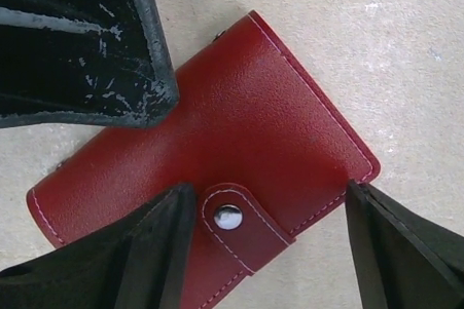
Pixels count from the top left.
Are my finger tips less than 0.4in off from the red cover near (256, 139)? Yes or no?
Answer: no
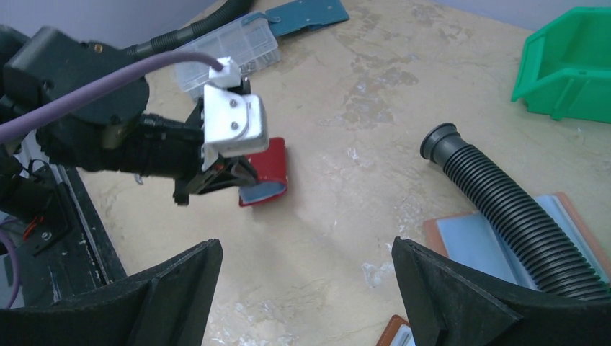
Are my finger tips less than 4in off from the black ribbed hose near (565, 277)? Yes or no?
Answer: no
